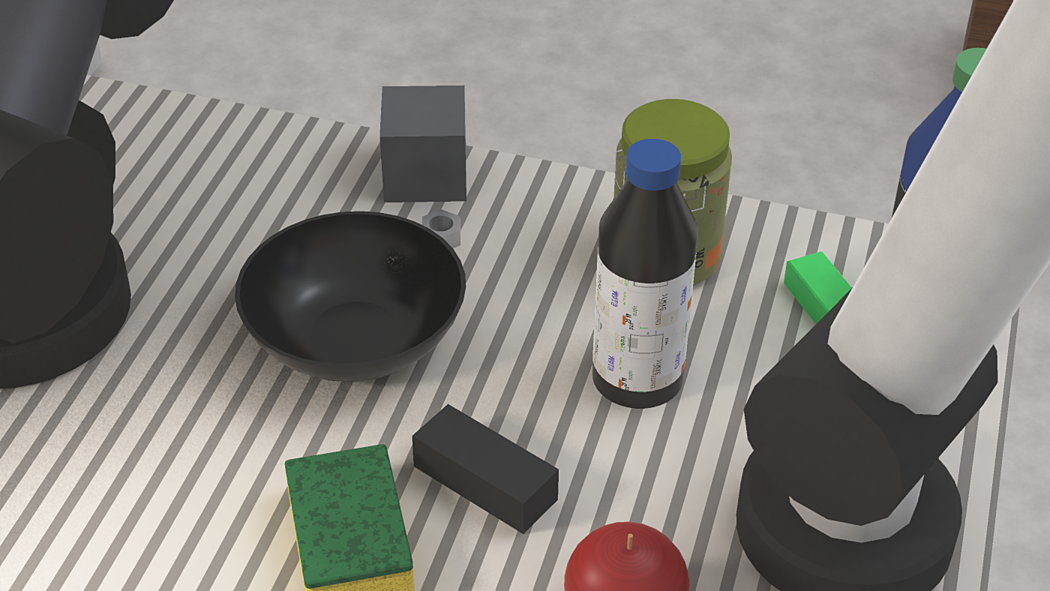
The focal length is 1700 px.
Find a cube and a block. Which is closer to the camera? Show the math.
Cube: at (423, 143), depth ≈ 114.5 cm
Block: at (485, 468), depth ≈ 96.6 cm
Compare the depths: 96.6 < 114.5
Closer to the camera: block
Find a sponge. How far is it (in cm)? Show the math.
Location: (349, 522)
Opposite edges: (295, 534), (402, 516)
Size in pixels = sqrt((402 - 295)^2 + (534 - 516)^2) = 109 px
Actual size ≈ 5.9 cm
Distance from the camera = focal length * actual size / size in pixels = 1700 * 5.9 / 109 = 92.0 cm
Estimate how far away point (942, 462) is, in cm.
100.7
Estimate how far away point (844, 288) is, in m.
1.086
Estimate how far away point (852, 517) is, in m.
0.875
